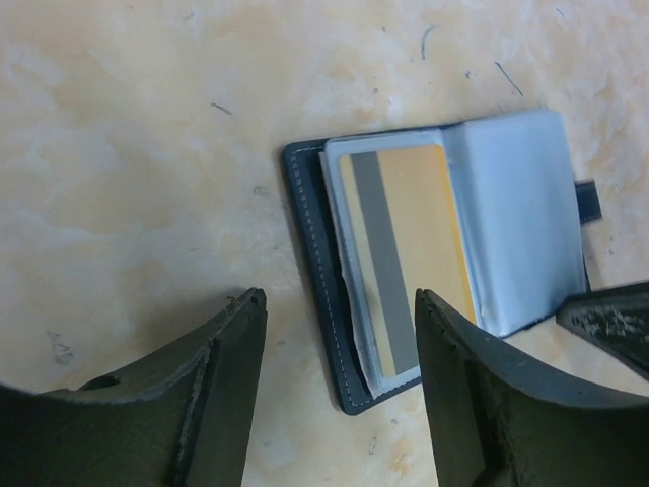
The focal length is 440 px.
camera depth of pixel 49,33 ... 132 millimetres
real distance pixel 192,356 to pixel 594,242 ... 241 millimetres
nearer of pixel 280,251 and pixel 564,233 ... pixel 280,251
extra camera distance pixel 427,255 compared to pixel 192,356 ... 87 millimetres
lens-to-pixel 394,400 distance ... 178 millimetres
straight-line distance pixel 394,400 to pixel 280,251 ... 78 millimetres
